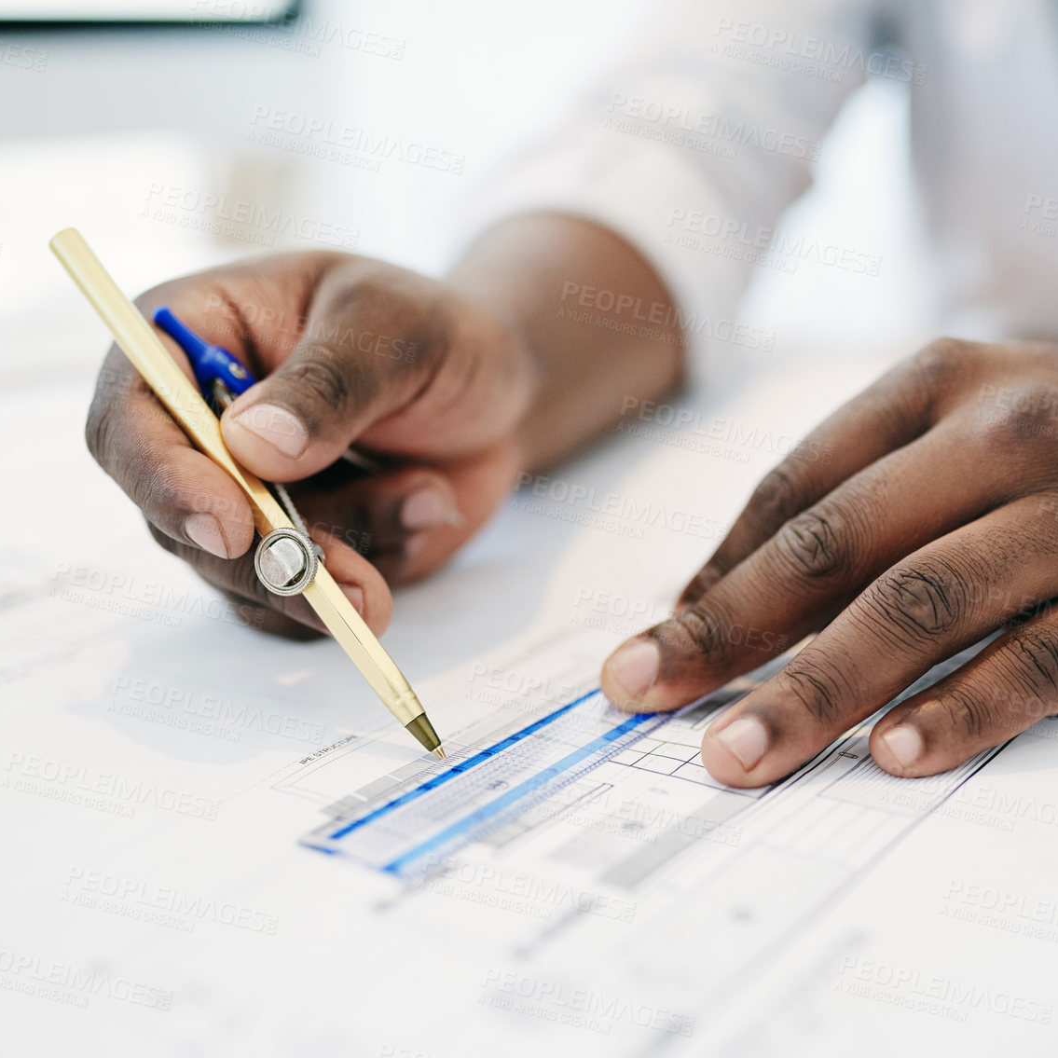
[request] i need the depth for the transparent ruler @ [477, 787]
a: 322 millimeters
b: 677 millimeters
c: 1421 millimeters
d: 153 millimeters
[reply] a
